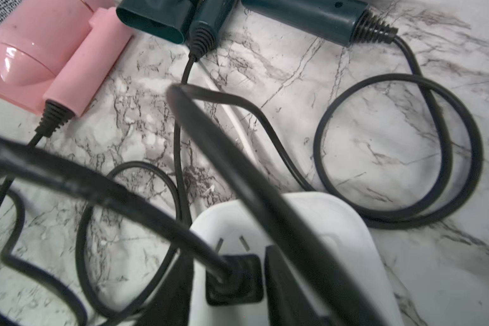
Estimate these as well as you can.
> By how much, and which way, is the pink blow dryer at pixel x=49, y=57 off to the side of the gripper?
A) 18 centimeters to the right B) 18 centimeters to the left
B
> In the direction the gripper is pointing, how far off is the pink blow dryer?
A) 10 centimeters B) 16 centimeters
B
> Teleop check: in the wrist view, should I jog up or down to line up with the pink blow dryer, and how far?
A) 6 centimeters up B) 6 centimeters down
A
